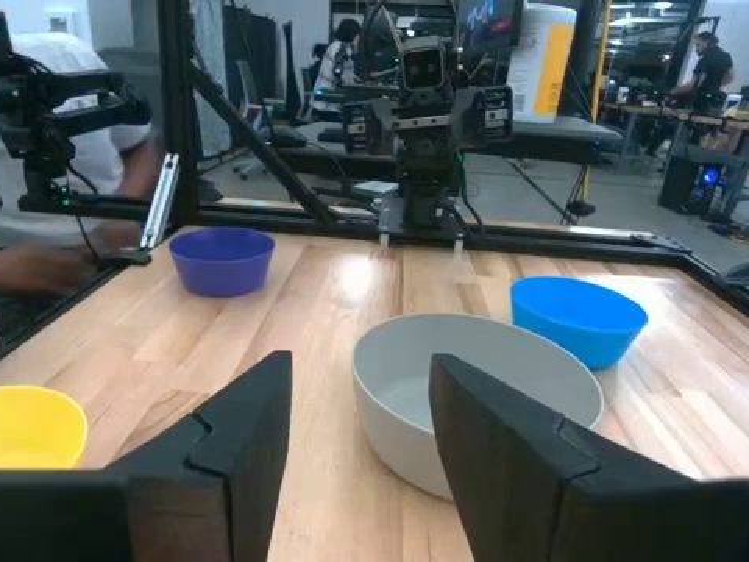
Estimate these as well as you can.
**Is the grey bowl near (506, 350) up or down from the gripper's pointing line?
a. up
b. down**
b.

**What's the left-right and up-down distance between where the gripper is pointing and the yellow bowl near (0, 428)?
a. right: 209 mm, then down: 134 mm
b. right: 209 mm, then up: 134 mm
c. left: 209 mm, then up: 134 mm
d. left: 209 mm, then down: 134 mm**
d.

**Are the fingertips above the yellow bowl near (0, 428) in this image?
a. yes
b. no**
a.

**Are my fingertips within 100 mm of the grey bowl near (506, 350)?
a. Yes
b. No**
b.

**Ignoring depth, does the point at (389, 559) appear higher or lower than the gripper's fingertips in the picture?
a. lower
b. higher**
a.

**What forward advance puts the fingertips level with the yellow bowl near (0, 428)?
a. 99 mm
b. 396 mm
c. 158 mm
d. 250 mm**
c.

